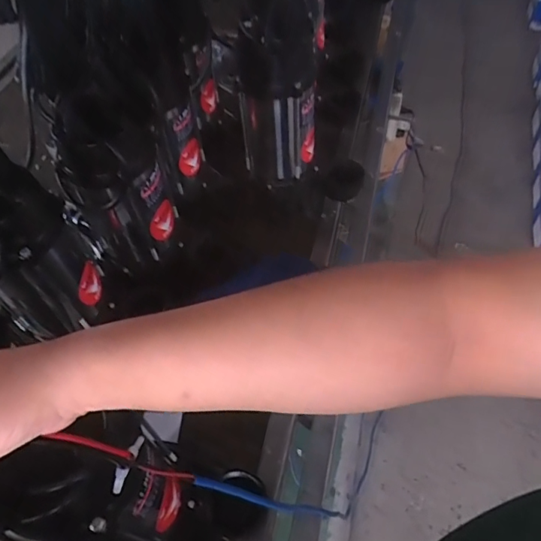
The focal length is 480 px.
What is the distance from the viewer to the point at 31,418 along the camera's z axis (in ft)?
0.866

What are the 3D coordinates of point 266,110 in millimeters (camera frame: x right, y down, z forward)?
(-7, -260, 777)

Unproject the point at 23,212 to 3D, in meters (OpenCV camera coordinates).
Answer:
(-0.279, -0.066, 0.539)

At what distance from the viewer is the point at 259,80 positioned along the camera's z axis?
729 mm

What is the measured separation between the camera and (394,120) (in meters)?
1.540

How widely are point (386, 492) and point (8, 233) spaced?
4.106 ft

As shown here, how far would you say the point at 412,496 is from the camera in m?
1.356

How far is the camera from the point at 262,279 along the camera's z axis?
2.723ft

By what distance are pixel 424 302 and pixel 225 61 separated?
114.1 cm

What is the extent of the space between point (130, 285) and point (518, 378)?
0.625m

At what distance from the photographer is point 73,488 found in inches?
13.73

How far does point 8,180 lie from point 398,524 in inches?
51.50

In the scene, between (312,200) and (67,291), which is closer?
(67,291)

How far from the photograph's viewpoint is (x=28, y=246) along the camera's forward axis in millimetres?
549

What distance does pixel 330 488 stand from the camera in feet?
4.533

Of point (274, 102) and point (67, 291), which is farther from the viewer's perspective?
point (274, 102)

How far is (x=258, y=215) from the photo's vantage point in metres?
0.916

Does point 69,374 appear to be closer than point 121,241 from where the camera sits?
Yes

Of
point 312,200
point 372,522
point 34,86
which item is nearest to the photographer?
point 34,86

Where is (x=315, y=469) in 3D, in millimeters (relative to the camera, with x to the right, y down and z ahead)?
(62, 275, 656)

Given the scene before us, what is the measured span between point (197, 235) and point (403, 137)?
1044mm

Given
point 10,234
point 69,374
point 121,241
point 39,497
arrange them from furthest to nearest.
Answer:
point 121,241
point 10,234
point 39,497
point 69,374

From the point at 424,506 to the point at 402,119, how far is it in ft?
3.841
